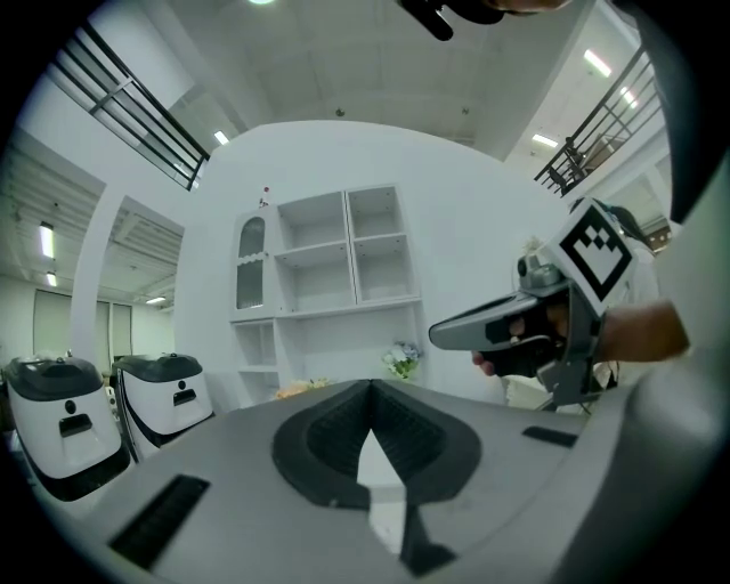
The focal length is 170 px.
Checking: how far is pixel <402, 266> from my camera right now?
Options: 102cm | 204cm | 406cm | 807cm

102cm

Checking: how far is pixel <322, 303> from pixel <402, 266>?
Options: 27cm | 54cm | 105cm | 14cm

54cm

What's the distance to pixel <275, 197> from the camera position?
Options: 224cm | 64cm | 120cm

120cm

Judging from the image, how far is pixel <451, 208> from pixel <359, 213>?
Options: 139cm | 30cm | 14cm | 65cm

65cm

